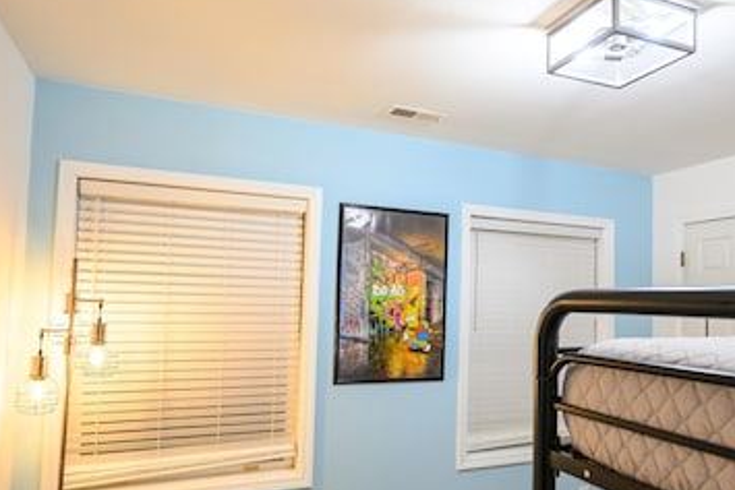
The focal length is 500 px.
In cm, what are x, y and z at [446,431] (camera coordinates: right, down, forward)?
(44, 103, 263)

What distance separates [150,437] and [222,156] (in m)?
1.30

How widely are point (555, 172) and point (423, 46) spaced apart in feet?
5.40

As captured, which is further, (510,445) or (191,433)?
(510,445)

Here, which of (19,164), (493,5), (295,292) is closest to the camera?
(493,5)

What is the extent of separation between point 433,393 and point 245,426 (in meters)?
0.97

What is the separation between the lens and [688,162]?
2.98m

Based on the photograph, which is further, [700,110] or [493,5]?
[700,110]

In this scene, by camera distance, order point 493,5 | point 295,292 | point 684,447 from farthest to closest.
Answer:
point 295,292 → point 493,5 → point 684,447

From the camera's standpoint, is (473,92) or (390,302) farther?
(390,302)

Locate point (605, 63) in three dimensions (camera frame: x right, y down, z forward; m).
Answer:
(0.81, -0.61, 1.67)

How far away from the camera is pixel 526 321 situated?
299cm

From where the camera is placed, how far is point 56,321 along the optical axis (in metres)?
2.07

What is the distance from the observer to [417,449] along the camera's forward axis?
101 inches

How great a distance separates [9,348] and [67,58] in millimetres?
1117

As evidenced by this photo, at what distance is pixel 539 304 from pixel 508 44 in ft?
5.83

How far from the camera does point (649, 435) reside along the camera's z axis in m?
0.73

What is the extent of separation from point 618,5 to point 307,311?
5.74 feet

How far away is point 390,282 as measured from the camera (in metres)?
2.59

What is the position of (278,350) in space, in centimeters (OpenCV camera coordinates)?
(-42, 53, 245)

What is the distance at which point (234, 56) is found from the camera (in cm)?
194

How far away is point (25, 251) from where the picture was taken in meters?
2.11

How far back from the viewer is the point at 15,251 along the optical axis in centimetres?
204
